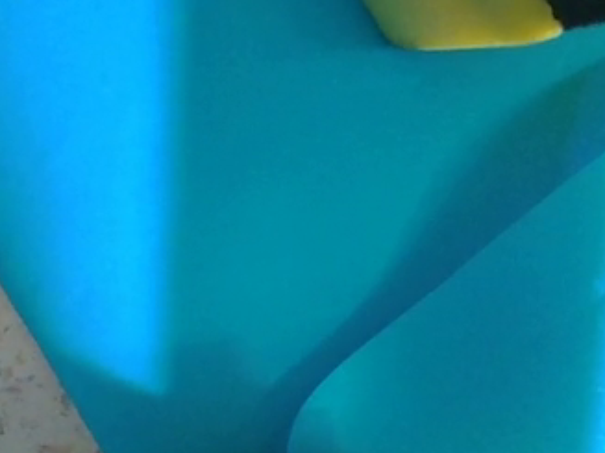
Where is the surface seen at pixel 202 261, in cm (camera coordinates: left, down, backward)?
(1.3, 0.5, -9.6)

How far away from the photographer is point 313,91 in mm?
99

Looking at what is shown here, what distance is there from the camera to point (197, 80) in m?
0.099

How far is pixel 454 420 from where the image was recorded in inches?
3.56

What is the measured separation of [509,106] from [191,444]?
0.062 m

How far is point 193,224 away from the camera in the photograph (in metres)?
0.097

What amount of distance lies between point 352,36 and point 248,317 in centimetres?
4.1

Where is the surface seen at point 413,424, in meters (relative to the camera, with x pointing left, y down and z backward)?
(-0.014, 0.025, -0.091)

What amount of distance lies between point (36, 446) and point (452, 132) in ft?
0.233

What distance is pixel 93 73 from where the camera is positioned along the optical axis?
0.098 metres

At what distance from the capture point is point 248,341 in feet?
0.312

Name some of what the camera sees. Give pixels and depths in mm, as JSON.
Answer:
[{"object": "paper", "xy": [539, 361], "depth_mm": 91}]

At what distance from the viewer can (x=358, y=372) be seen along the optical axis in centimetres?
9.3

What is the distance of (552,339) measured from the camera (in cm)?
9.1

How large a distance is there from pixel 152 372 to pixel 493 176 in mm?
52
